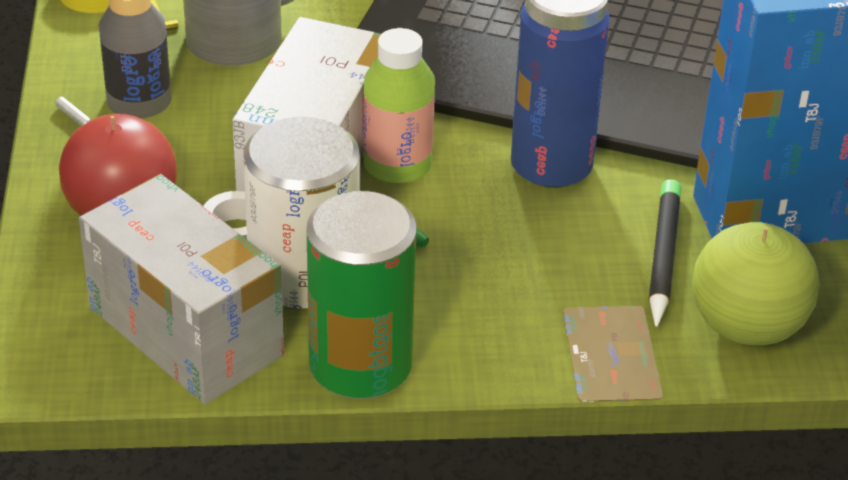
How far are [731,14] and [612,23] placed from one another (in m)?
0.27

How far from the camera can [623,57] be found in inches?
57.25

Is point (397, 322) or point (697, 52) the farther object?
point (697, 52)

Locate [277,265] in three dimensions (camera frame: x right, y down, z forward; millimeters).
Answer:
(-90, 16, 1164)

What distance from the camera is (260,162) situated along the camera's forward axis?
3.909 feet

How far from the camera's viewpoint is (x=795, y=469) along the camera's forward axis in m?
2.18

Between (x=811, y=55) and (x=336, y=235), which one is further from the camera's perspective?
(x=811, y=55)

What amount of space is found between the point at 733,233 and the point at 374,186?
27.3 cm

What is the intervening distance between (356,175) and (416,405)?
0.496 feet

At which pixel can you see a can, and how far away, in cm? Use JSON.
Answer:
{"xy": [293, 189], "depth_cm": 117.8}

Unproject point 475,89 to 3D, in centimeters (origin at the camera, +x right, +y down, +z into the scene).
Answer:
(3.9, -11.3, 142.0)

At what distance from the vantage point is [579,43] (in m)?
1.26

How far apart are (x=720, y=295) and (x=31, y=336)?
0.44 m

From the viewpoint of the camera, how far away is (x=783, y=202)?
4.212ft

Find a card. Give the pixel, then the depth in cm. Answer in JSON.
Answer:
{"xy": [612, 353], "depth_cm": 122.6}

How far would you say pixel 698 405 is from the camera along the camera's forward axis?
1199 millimetres

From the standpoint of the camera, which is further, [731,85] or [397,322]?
[731,85]

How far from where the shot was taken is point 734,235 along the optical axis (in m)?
1.21

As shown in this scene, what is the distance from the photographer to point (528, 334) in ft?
4.06
